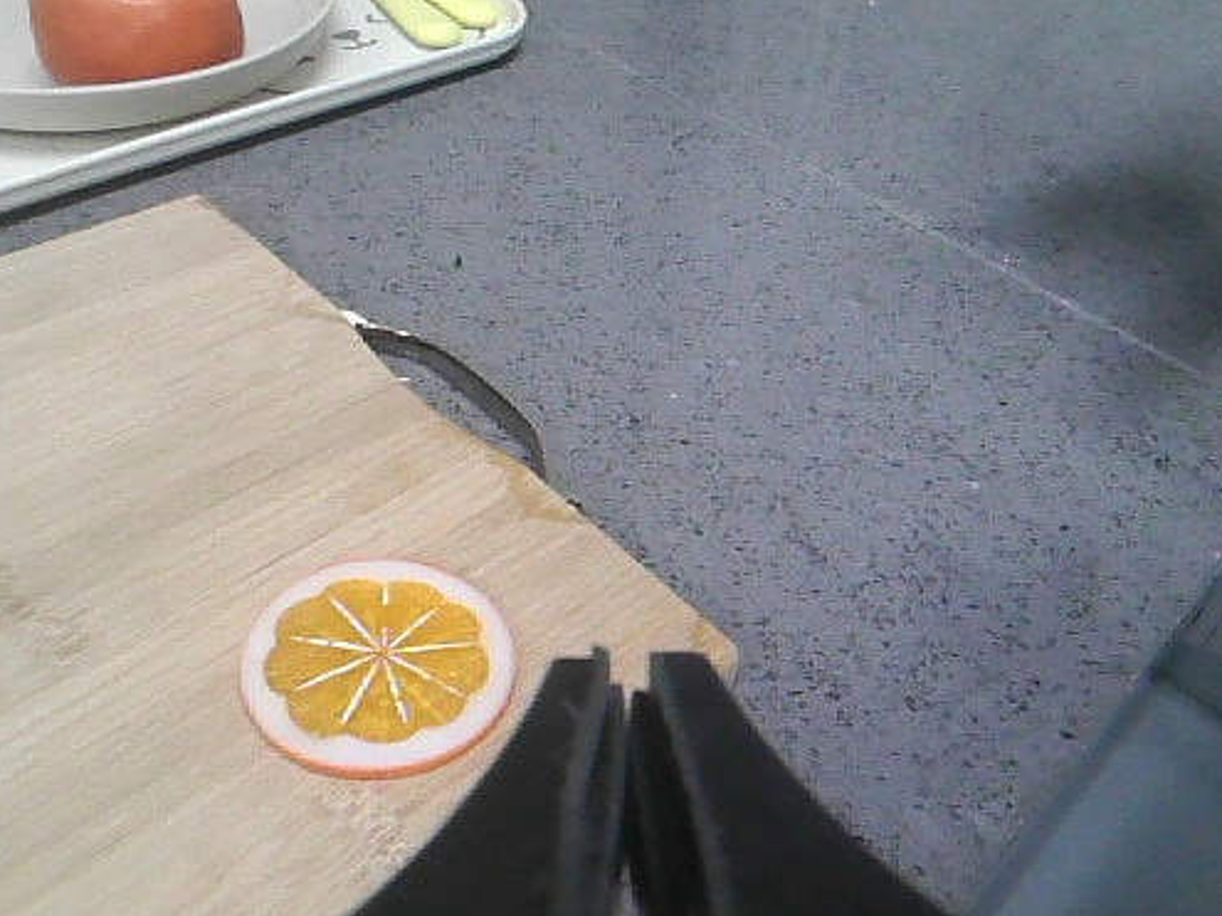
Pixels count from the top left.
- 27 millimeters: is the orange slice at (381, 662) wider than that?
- yes
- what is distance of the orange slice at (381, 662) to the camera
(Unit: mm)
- approximately 266 millimeters
